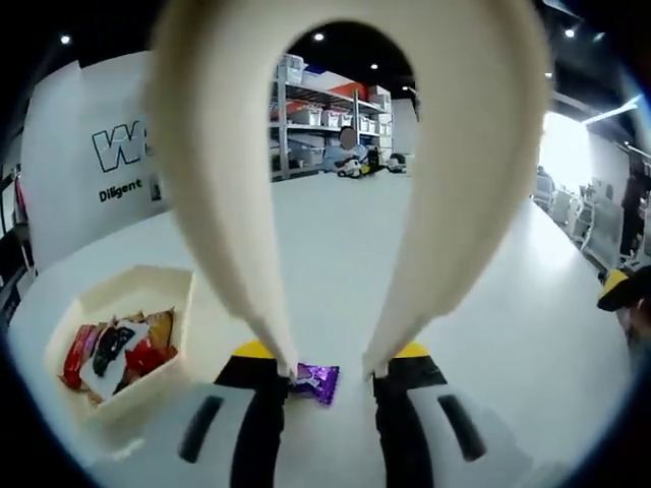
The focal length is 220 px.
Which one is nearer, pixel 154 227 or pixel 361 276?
pixel 361 276

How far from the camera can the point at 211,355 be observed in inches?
5.09

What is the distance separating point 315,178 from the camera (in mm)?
1029

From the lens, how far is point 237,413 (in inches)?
1.59

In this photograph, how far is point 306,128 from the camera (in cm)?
236.6

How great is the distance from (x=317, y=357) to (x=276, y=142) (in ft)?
9.488

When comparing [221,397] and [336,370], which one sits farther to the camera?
[336,370]

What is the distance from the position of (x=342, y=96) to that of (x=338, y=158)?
141.3cm

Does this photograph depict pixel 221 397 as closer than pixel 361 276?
Yes

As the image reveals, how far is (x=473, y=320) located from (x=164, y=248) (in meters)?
0.471

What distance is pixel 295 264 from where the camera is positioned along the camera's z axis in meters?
0.258

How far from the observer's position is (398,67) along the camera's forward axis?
3066mm

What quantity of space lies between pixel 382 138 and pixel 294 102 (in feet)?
7.221

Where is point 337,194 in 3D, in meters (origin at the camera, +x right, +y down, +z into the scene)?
(0.021, -0.147, 0.629)

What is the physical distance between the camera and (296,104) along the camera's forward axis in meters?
2.686

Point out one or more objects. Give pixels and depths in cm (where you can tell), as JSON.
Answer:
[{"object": "pale angular container", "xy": [122, 347]}, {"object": "white tabletop", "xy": [488, 305], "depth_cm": 16.1}, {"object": "shiny purple wrapped snack", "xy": [315, 380]}]

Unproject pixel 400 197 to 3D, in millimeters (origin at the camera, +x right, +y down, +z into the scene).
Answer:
(200, -132, 583)

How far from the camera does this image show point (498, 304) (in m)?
0.160
